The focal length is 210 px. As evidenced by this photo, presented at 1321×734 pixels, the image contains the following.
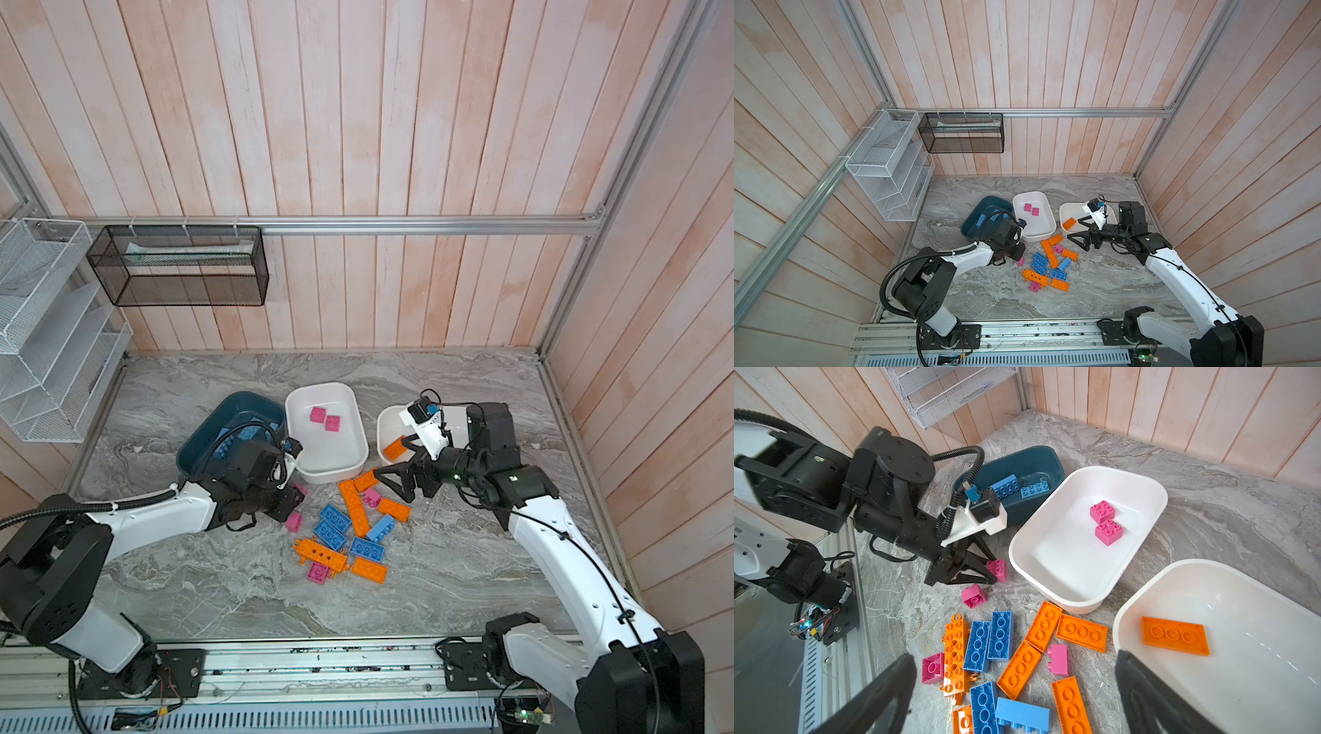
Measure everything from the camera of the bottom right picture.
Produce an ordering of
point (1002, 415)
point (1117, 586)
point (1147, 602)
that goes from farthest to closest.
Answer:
point (1002, 415)
point (1117, 586)
point (1147, 602)

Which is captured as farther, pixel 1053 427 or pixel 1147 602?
pixel 1053 427

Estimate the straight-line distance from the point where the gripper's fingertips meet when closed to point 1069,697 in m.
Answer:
0.210

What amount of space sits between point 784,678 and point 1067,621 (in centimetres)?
54.6

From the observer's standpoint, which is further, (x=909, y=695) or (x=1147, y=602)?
(x=1147, y=602)

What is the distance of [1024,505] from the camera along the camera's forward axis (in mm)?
391

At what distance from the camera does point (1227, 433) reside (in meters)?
0.383

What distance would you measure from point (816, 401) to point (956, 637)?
2.124ft

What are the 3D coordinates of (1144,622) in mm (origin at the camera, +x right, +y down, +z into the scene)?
(170, 93, 265)

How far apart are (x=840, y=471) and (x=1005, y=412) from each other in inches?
27.37

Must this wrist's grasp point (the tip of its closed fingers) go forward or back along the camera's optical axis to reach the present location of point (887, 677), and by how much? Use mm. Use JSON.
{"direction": "back", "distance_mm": 20}

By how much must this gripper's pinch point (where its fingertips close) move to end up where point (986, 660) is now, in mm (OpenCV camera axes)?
(-37, 102, 198)

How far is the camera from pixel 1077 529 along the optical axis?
0.390m

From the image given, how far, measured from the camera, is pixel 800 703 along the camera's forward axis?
1.165 feet

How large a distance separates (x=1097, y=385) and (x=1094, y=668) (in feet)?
2.029

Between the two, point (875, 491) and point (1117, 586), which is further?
point (1117, 586)

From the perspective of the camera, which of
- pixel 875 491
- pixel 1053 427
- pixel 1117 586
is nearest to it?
pixel 875 491

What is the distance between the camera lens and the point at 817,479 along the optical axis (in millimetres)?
211

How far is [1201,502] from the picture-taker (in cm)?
35.3

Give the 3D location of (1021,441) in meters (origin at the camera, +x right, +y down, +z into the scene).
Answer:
(0.027, -0.305, 0.636)

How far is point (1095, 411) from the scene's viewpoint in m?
0.581

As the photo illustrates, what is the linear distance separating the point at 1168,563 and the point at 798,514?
1.554 feet

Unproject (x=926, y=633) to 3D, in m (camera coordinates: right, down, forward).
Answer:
(-0.152, 0.143, 0.361)

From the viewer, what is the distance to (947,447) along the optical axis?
0.734 metres

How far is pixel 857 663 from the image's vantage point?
0.368 m

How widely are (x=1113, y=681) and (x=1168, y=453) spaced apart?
44.0 centimetres

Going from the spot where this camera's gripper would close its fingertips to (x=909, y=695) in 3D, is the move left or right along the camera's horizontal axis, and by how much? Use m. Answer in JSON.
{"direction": "left", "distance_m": 0.042}
